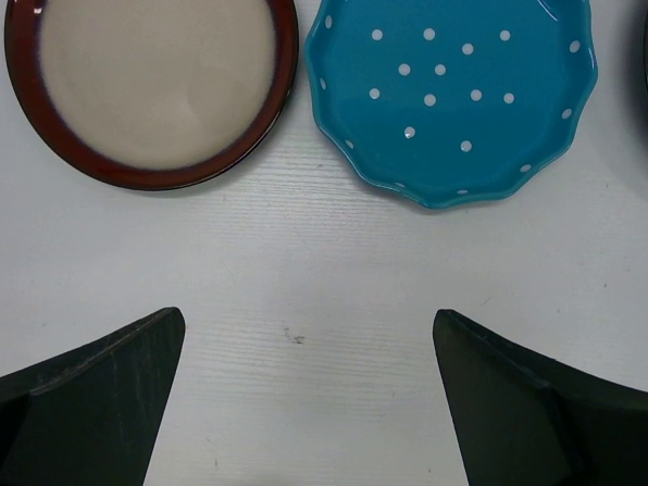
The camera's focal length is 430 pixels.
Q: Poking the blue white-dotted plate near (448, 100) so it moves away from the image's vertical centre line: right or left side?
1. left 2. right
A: 1. left
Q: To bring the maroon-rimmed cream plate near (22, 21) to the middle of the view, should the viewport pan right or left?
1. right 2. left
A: 2. left
